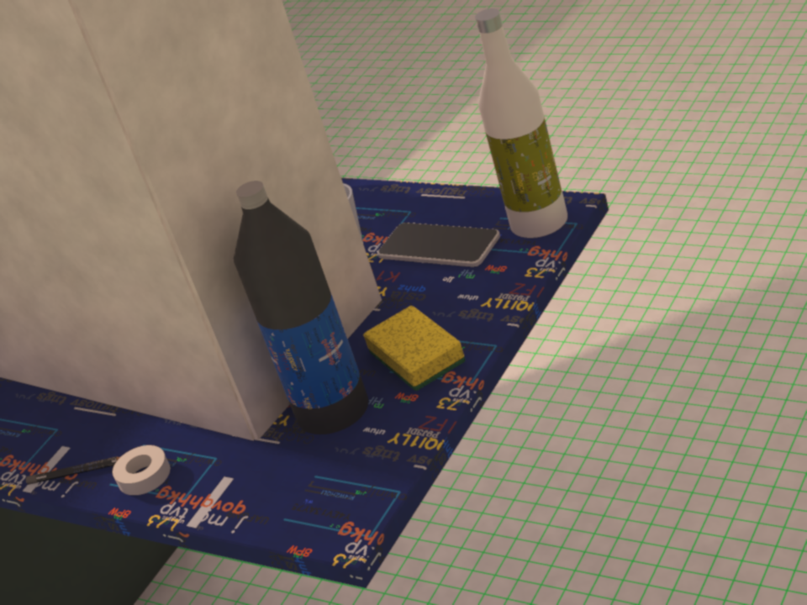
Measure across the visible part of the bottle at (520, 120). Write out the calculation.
Actual span ≈ 7.3 cm
Opposite edges: (485, 130), (543, 115)
Span in the image = √((543 − 485)² + (130 − 115)²) = 60 px
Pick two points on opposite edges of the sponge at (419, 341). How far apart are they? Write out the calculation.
Actual span ≈ 7.9 cm
Opposite edges: (393, 372), (435, 323)
Span in the image = √((435 − 393)² + (372 − 323)²) = 65 px
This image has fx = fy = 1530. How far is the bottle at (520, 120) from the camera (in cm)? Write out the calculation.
Depth = focal length × actual span / span in the image = 1530 × 7.3 / 60 = 186.2 cm
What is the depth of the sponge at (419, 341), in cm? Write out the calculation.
Depth = focal length × actual span / span in the image = 1530 × 7.9 / 65 = 186.0 cm
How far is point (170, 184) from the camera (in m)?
1.600
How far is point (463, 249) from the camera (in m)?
1.970
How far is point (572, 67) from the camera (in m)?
3.955
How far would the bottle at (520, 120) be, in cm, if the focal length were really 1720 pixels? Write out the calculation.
Depth = focal length × actual span / span in the image = 1720 × 7.3 / 60 = 209.3 cm
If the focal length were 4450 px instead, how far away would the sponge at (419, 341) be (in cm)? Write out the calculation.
Depth = focal length × actual span / span in the image = 4450 × 7.9 / 65 = 540.8 cm
